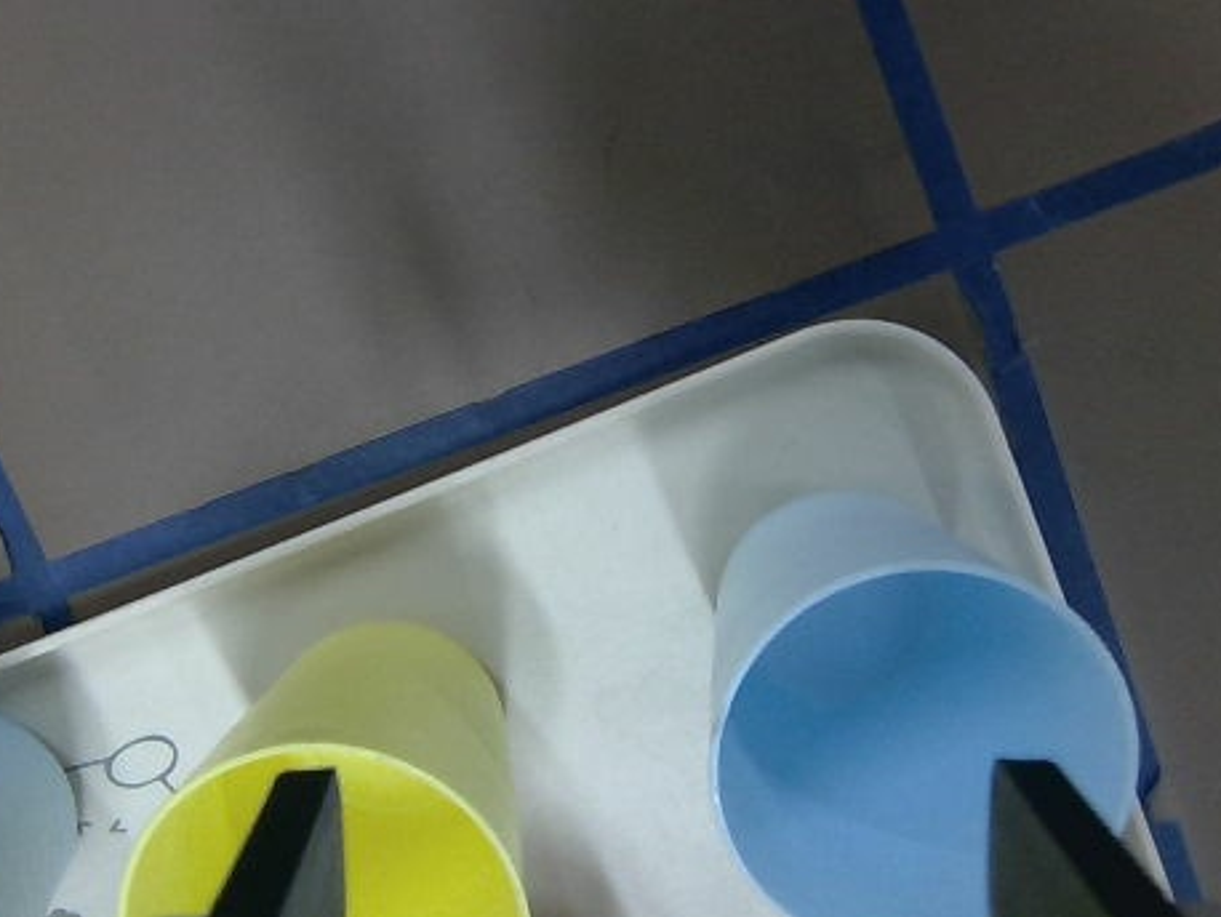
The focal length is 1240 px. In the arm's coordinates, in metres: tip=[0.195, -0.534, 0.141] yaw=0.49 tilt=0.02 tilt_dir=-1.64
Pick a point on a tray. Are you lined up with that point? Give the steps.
Tray: at (566, 558)
Where the gripper would land: (627, 524)
Gap right in the image ≈ -0.015 m
Gap up in the image ≈ -0.009 m
Image right, in the arm's axes = (cos(yaw), sin(yaw)) = (cos(0.49), sin(0.49)) = (0.882, 0.471)
Image up, in the arm's axes = (-sin(yaw), cos(yaw)) = (-0.471, 0.882)
Move = gap right × image right + gap up × image up = -0.015 × (0.882, 0.471) + (-0.009) × (-0.471, 0.882) = (-0.009, -0.015) m
Target = tip + move = (0.195, -0.534) + (-0.009, -0.015) = (0.186, -0.549) m
Distance to move = √((-0.009)² + (-0.015)²) = 0.017 m
Lined up (within 0.02 m)? 0.017 < 0.02, so yes
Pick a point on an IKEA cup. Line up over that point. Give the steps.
IKEA cup: at (382, 705)
Where the gripper would land: (627, 524)
Gap right in the image ≈ -0.051 m
Gap up in the image ≈ -0.021 m
Image right, in the arm's axes = (cos(yaw), sin(yaw)) = (cos(0.49), sin(0.49)) = (0.882, 0.471)
Image up, in the arm's axes = (-sin(yaw), cos(yaw)) = (-0.471, 0.882)
Move = gap right × image right + gap up × image up = -0.051 × (0.882, 0.471) + (-0.021) × (-0.471, 0.882) = (-0.035, -0.043) m
Target = tip + move = (0.195, -0.534) + (-0.035, -0.043) = (0.160, -0.577) m
Distance to move = √((-0.035)² + (-0.043)²) = 0.055 m
Lined up before moving (within 0.02 m)? 0.055 ≥ 0.02, so no
